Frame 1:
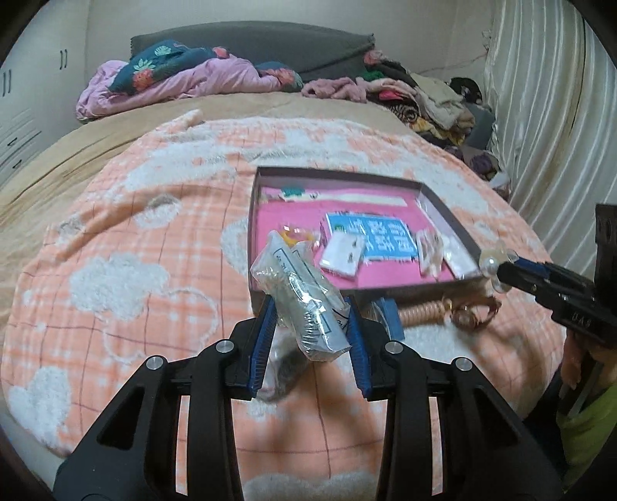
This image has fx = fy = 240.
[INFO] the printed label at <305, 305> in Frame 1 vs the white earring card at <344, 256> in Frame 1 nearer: The printed label.
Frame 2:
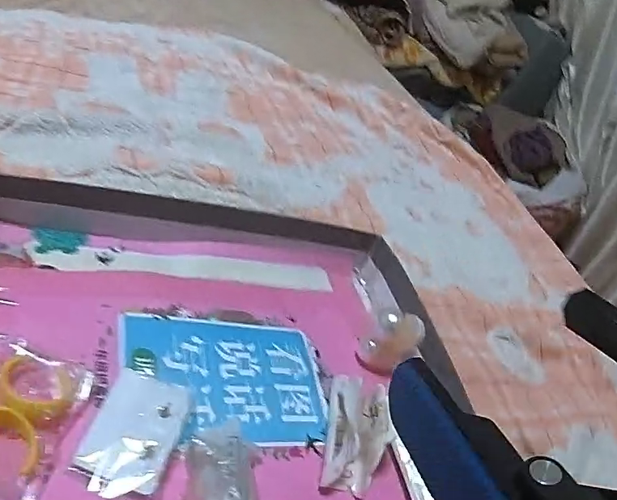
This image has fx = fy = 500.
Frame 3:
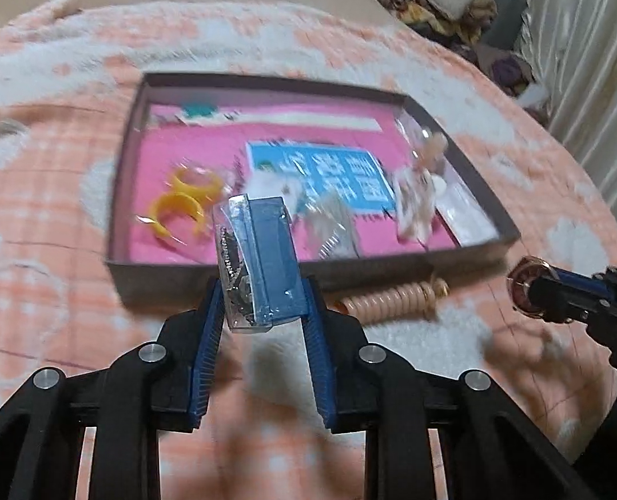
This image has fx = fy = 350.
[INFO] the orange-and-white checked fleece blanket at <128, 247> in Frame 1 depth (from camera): 23.9 centimetres.
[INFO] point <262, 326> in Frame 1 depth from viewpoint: 8.8 centimetres.
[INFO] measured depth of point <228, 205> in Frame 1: 31.8 centimetres.
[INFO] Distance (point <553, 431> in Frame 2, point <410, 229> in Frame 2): 25.2 centimetres.
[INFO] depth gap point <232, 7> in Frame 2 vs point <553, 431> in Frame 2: 62.2 centimetres.
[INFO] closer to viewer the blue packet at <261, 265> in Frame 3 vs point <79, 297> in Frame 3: The blue packet at <261, 265> in Frame 3.
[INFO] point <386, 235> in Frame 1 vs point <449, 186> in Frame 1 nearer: Point <386, 235> in Frame 1.
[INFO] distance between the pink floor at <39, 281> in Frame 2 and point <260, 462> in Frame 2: 16.6 centimetres.
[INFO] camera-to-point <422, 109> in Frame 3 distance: 36.7 centimetres.
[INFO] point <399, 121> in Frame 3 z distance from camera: 39.7 centimetres.
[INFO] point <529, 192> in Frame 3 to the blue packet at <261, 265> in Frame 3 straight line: 41.6 centimetres.
